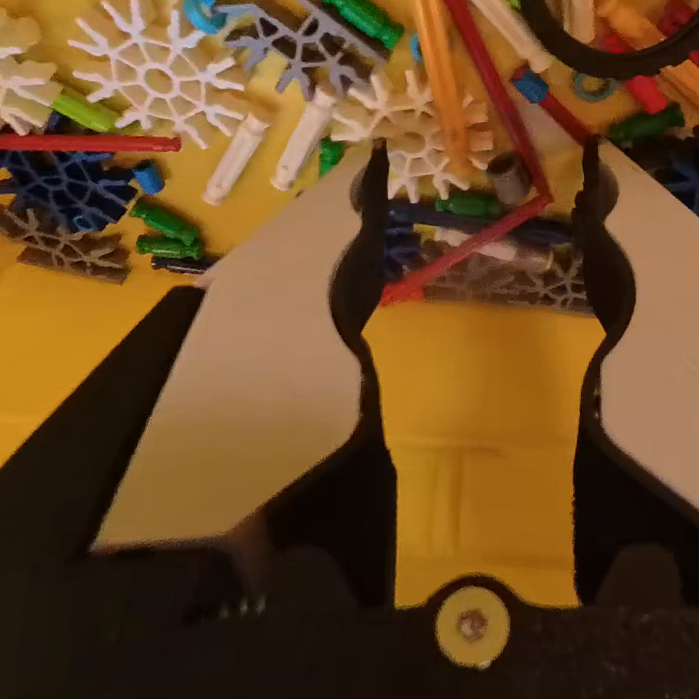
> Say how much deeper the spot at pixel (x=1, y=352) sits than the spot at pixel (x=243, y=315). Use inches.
approximately 4.2 inches
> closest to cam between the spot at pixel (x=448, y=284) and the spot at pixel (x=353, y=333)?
the spot at pixel (x=353, y=333)
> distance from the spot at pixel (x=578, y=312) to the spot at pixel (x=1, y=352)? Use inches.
approximately 6.3 inches
